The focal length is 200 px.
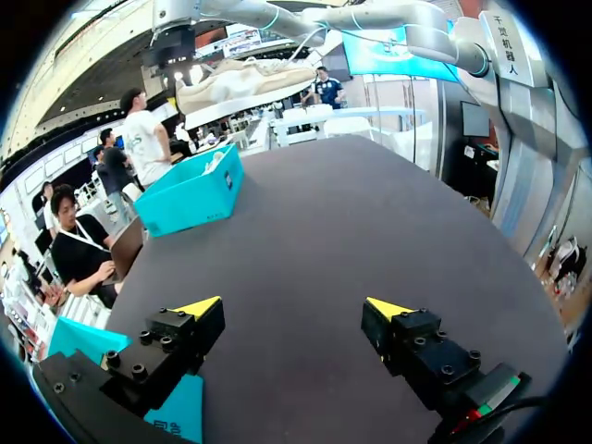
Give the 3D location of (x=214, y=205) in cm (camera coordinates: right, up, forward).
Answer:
(-21.5, 5.5, 49.4)

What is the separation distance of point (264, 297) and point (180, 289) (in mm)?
187

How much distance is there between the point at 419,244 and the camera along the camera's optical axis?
0.315 meters

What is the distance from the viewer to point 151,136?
3.764ft

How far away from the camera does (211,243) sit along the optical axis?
1.450 ft

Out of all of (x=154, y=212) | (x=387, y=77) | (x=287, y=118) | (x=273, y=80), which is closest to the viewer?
(x=273, y=80)

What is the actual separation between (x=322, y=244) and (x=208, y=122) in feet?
1.052

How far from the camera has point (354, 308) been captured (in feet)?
0.832

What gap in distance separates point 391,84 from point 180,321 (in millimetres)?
4551

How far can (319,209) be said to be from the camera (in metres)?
0.470

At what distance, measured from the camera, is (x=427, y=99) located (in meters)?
2.087

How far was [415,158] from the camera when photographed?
1.682 m

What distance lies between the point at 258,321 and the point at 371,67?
1.838 meters

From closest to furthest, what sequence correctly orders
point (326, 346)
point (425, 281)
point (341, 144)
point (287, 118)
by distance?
1. point (326, 346)
2. point (425, 281)
3. point (341, 144)
4. point (287, 118)

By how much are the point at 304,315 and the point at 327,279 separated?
2.85 inches

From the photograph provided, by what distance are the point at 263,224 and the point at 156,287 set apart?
30.1 centimetres

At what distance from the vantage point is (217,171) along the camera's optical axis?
1.597ft

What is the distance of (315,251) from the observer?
1.189 ft

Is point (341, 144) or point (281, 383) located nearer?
point (281, 383)

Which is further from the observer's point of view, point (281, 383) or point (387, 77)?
point (387, 77)

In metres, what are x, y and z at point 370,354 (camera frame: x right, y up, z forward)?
(0.095, -0.161, 0.193)

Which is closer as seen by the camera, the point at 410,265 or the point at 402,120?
the point at 410,265

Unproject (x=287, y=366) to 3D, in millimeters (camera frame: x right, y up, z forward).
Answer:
(-9, -178, 203)
